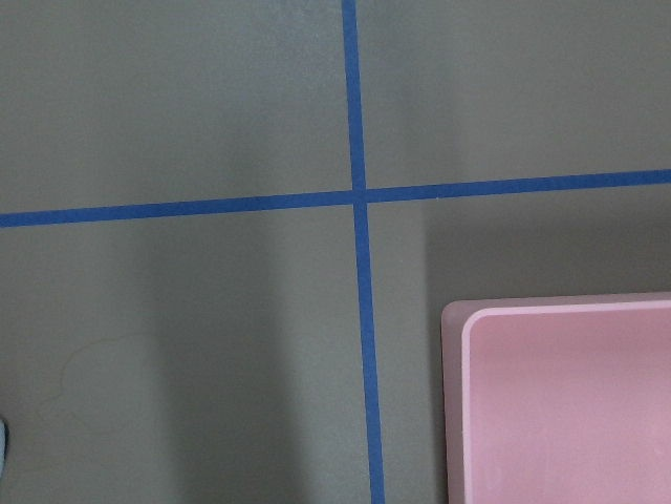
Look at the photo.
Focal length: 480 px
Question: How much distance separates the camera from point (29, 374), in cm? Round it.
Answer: approx. 36 cm

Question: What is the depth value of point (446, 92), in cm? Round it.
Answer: approx. 35 cm

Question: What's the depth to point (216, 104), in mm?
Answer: approx. 351 mm

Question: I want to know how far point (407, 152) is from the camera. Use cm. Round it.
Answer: approx. 35 cm

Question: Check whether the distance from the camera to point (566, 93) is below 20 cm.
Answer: no

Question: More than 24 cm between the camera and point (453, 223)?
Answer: yes

